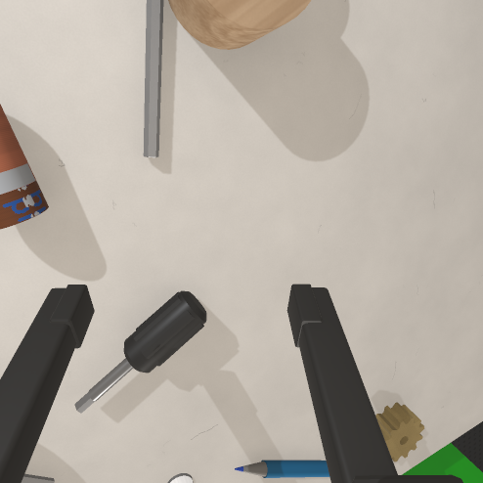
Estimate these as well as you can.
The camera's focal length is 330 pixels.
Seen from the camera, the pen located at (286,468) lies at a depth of 25.5 centimetres.
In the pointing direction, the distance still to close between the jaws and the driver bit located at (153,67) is 8.3 centimetres.
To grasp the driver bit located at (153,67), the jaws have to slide left.
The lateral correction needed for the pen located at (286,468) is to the right.
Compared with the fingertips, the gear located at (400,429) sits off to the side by 16.3 centimetres right.
